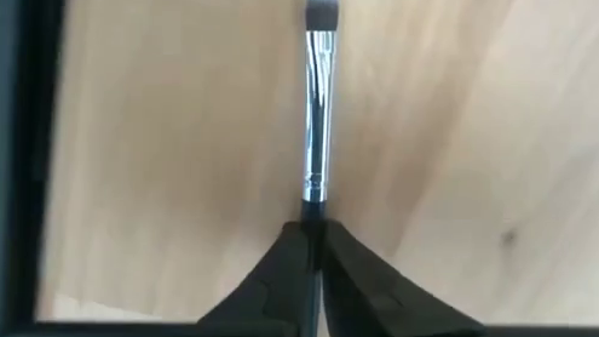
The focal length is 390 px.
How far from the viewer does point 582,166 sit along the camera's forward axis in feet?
0.342

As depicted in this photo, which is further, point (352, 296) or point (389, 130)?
point (389, 130)

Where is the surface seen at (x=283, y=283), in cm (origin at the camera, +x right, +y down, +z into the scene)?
(-0.3, 2.1, 7.2)

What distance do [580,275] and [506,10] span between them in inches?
3.16

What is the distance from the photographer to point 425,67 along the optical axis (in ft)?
0.299

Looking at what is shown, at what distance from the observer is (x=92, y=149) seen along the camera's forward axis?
0.306ft

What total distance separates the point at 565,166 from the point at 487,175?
0.83 inches

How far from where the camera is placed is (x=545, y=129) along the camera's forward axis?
0.324ft

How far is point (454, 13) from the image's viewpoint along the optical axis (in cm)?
8.8

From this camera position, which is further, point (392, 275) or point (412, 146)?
point (412, 146)

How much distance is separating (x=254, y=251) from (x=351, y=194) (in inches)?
1.29

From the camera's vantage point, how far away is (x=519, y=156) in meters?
0.100

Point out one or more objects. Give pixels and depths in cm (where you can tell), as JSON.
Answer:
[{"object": "makeup brush", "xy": [316, 89]}, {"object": "wooden table", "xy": [472, 112], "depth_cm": 9.4}]

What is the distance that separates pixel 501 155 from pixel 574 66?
0.98 inches

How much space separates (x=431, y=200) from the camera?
0.332 feet

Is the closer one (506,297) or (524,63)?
(524,63)

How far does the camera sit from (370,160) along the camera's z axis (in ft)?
0.327

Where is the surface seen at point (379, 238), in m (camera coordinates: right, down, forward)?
(0.021, 0.019, 0.105)
